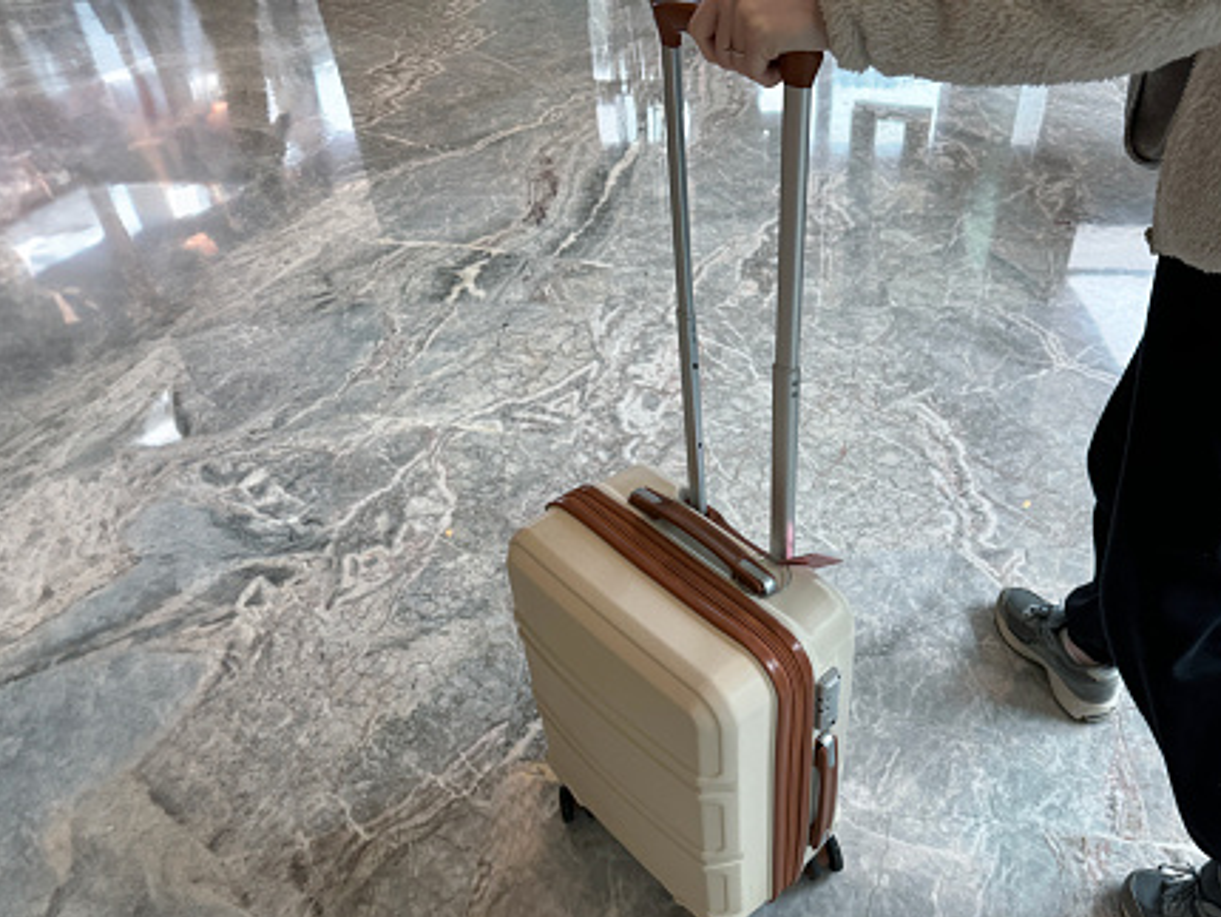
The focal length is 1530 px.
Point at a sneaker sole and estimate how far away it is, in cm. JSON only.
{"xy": [1052, 677], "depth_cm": 214.9}
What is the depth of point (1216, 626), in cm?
158.1
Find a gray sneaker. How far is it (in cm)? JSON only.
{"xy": [1052, 654], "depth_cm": 214.1}
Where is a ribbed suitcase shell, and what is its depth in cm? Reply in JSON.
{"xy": [663, 708], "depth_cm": 155.1}
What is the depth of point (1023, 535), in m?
2.428
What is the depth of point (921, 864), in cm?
195.4
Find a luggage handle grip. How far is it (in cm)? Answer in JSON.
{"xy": [708, 540], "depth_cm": 163.3}
